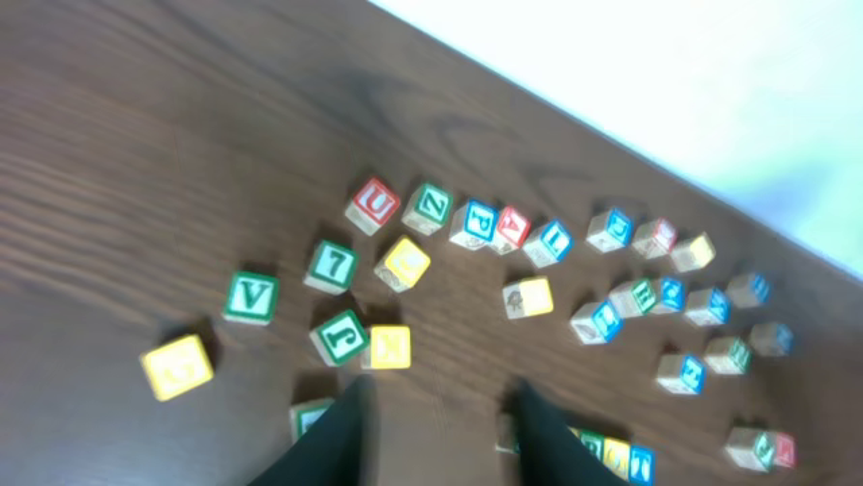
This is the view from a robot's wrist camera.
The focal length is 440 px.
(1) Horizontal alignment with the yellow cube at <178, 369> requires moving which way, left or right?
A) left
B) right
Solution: A) left
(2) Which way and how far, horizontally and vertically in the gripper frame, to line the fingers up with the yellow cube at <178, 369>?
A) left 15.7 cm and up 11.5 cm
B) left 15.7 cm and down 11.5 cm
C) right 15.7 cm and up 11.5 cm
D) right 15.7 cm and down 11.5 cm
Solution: B) left 15.7 cm and down 11.5 cm
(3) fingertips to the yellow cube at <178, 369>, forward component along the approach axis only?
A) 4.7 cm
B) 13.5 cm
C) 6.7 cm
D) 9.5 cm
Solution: B) 13.5 cm
